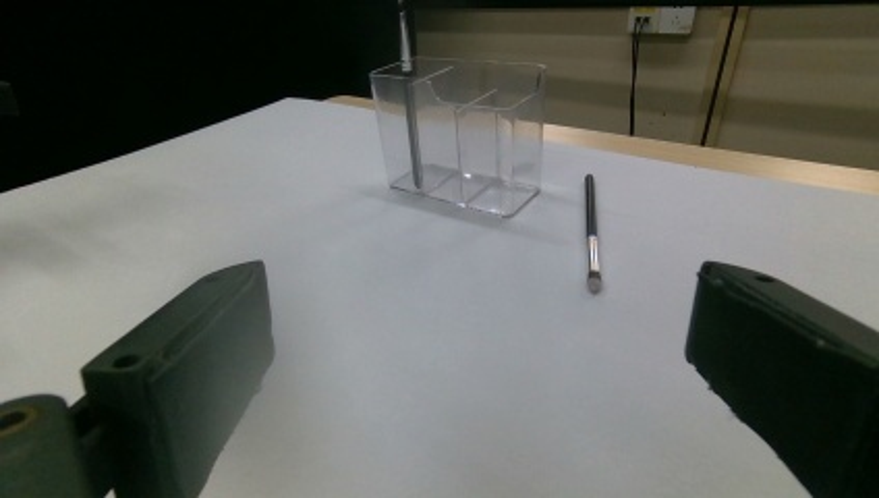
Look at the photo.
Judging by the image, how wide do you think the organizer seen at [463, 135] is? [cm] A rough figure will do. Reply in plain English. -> The organizer seen at [463, 135] has a width of 13 centimeters.
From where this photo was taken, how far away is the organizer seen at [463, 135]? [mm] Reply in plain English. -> Relative to the camera, the organizer seen at [463, 135] sits at a depth of 327 millimeters.
